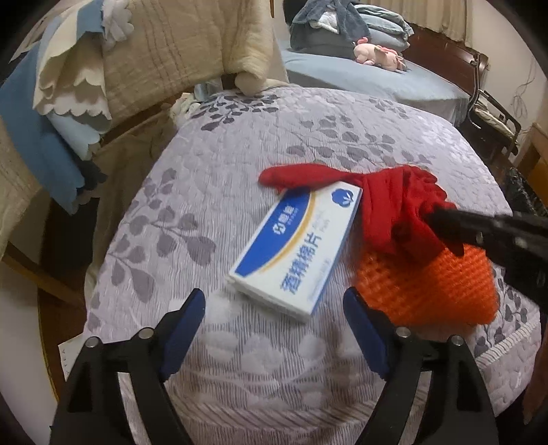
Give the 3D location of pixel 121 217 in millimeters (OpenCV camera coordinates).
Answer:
(-741, -78, 816)

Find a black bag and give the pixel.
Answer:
(524, 195)

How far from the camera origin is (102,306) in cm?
13.1

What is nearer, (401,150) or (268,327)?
(268,327)

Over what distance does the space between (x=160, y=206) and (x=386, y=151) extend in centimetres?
28.2

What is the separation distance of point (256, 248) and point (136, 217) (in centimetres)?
14.5

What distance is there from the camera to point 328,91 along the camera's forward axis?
33.8cm

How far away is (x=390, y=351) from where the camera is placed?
0.204 feet

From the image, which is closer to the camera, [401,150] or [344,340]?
[344,340]

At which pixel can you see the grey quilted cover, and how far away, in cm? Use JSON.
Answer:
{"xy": [240, 154], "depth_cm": 22.9}

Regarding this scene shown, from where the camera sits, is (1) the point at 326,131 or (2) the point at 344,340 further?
(1) the point at 326,131

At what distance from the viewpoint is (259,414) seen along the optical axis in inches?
3.76

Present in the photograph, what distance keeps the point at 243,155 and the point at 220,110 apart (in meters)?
0.155

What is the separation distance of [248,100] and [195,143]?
15.2cm

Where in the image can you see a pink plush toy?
(377,55)

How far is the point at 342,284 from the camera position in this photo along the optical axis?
0.144 m

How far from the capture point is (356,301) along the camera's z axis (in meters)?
0.097

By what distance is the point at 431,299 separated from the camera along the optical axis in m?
0.113

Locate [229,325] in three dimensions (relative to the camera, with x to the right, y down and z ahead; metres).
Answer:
(-0.030, 0.062, 0.130)

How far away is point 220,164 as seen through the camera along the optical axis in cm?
22.0
